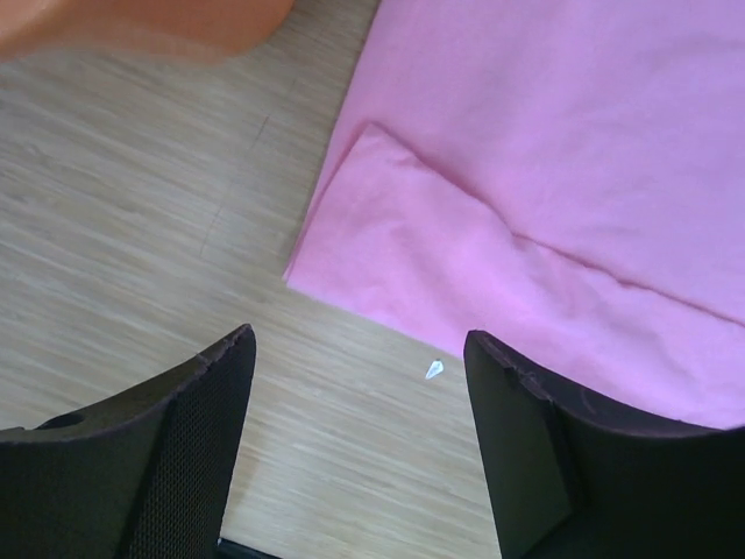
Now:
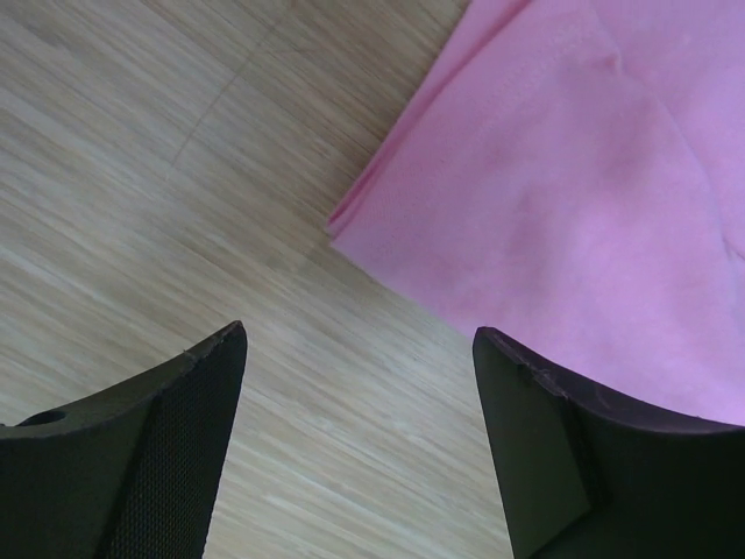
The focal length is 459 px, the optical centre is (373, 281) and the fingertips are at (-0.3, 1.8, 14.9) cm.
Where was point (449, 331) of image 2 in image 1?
[374, 322]
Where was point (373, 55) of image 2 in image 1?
[287, 181]
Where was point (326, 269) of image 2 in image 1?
[290, 298]
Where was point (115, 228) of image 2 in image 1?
[177, 297]
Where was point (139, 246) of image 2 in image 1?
[190, 304]
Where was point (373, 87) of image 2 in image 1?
[292, 197]
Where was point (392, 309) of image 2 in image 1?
[335, 315]
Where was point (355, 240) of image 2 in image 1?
[298, 279]
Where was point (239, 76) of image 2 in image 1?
[222, 207]
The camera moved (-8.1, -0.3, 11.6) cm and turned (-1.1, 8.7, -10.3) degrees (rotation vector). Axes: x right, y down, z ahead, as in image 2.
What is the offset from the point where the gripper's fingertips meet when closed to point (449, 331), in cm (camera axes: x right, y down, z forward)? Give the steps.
In image 1: (374, 322)
Lens distortion: small
With the camera's turn undone = (374, 322) rotated by (1.1, -8.7, 10.3) degrees = (298, 307)
Disparity in x = 298 - 449 = -151 px
Pixels from centre = 298 - 373 = -75 px
Depth = (focal length · move right - pixels from centre · move ahead) / disparity = (459 · (-8.1) - (-75) · 11.6) / (-151) = (-3717.9 - (-870)) / (-151) = -2847.9 / (-151) = 18.9 cm
Right of the camera = (x - centre x) · depth / focal length = (449 - 373) · 18.9 / 459 = 3.1 cm
Down from the camera = (y - centre y) · depth / focal length = (331 - 281) · 18.9 / 459 = 2.1 cm
From the fingertips = (right, down, depth) - fingertips = (3.1, 2.1, 18.9) - (-0.3, 1.8, 14.9) = (3.4, 0.3, 4.0) cm
Between the fingers? no
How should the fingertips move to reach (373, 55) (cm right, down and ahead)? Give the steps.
In image 1: (287, 181)
Lens distortion: small
With the camera's turn undone = (287, 181) rotated by (1.1, -8.7, 10.3) degrees = (233, 147)
Disparity in x = 233 - 373 = -140 px
Pixels from centre = 233 - 373 = -140 px
Depth = (focal length · move right - pixels from centre · move ahead) / disparity = (459 · (-8.1) - (-140) · 11.6) / (-140) = (-3717.9 - (-1624)) / (-140) = -2093.9 / (-140) = 15.0 cm
Right of the camera = (x - centre x) · depth / focal length = (373 - 373) · 15.0 / 459 = 0.0 cm
Down from the camera = (y - centre y) · depth / focal length = (55 - 281) · 15.0 / 459 = -7.4 cm
From the fingertips = (right, down, depth) - fingertips = (0.0, -7.4, 15.0) - (-0.3, 1.8, 14.9) = (0.3, -9.2, 0.1) cm
Between the fingers? no
